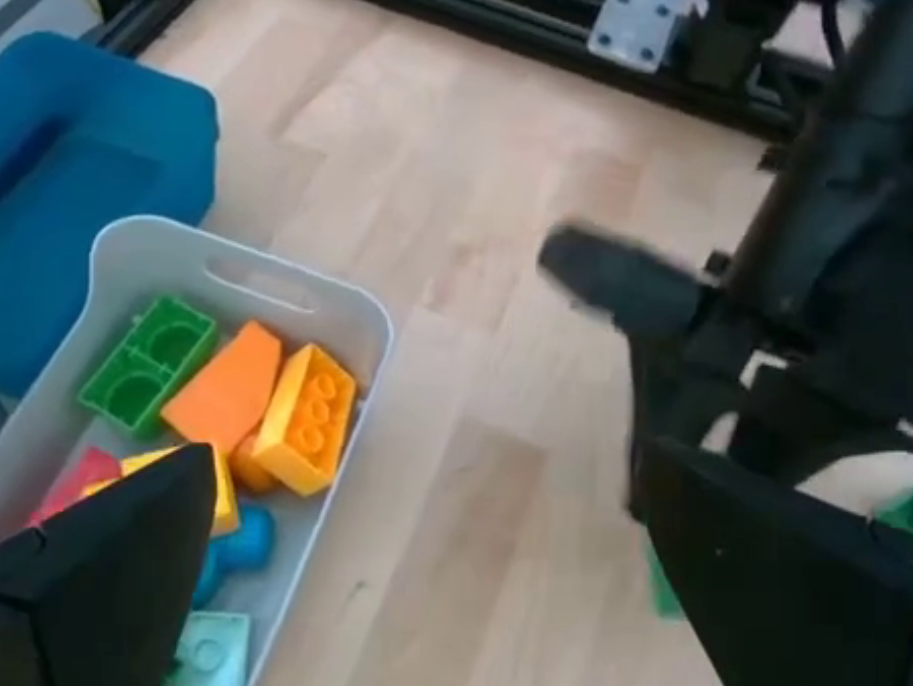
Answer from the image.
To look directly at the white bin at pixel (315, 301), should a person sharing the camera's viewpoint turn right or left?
Left

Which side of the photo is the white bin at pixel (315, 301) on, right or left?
Left

